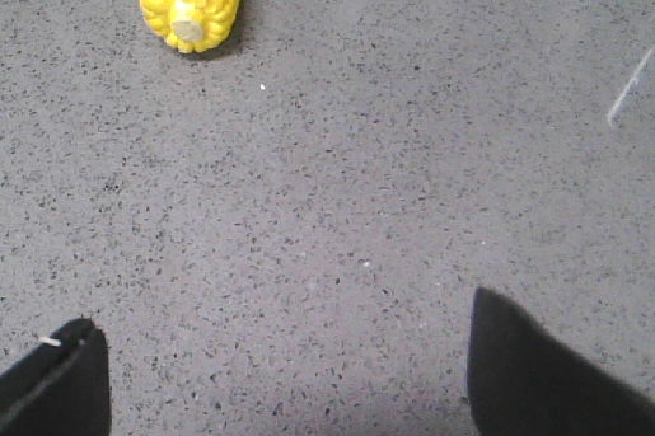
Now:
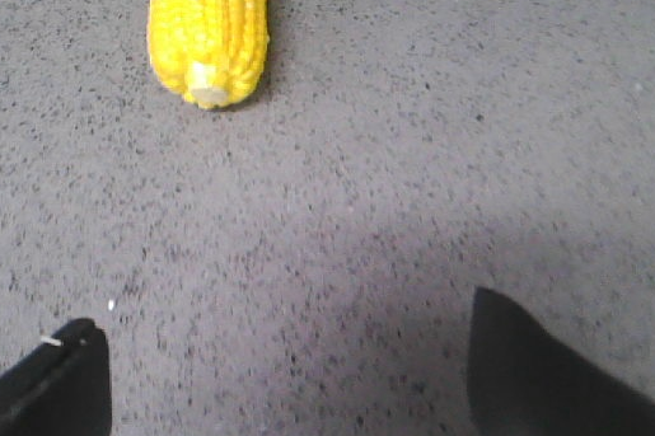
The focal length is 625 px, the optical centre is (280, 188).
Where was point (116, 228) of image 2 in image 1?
[102, 143]
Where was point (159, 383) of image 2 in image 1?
[132, 261]
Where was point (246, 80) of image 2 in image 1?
[219, 21]
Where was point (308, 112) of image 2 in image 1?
[272, 61]
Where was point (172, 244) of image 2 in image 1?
[150, 155]
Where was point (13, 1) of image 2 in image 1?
out of view
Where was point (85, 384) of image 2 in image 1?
on the gripper
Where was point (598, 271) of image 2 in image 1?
[520, 178]
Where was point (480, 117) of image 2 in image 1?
[417, 67]
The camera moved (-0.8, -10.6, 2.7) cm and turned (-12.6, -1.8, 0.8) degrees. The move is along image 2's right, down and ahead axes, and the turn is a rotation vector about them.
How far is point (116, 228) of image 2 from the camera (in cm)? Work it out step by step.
Same point in image 1: (102, 143)
Lens distortion: small
Without the rotation = (102, 143) rotated by (12.6, 1.8, -0.8) degrees = (115, 4)
Disparity in y = 4 − 228 = -224 px
Pixels from centre = 4 − 188 = -184 px
Depth = (focal length × move down − pixels from centre × move ahead) ÷ disparity = (625 × (-10.6) − (-184) × 2.7) ÷ (-224) = (-6625 − (-496.8)) ÷ (-224) = -6128.2 ÷ (-224) = 27.4 cm
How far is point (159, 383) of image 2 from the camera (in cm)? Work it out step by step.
Same point in image 1: (132, 261)
Lens distortion: small
Without the rotation = (132, 261) rotated by (12.6, 1.8, -0.8) degrees = (153, 125)
Disparity in y = 125 − 383 = -258 px
Pixels from centre = 125 − 188 = -63 px
Depth = (focal length × move down − pixels from centre × move ahead) ÷ disparity = (625 × (-10.6) − (-63) × 2.7) ÷ (-258) = (-6625 − (-170.1)) ÷ (-258) = -6454.9 ÷ (-258) = 25.0 cm
